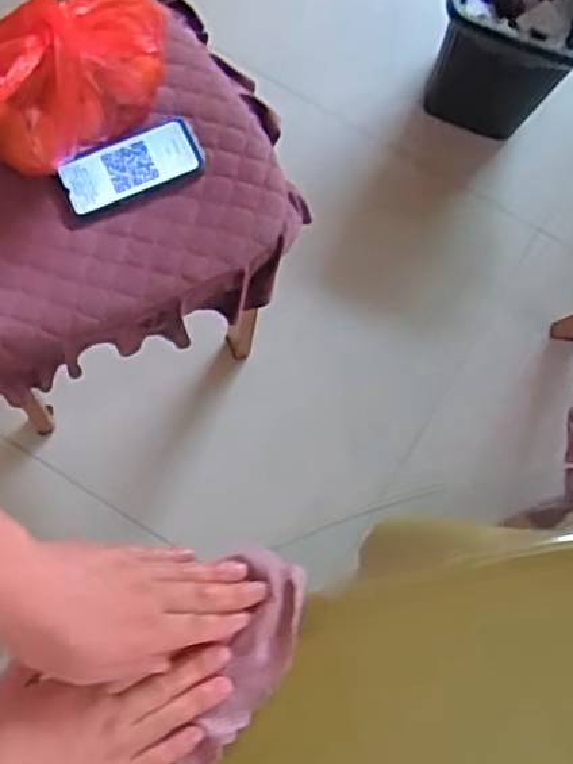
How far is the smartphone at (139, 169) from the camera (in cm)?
94.7
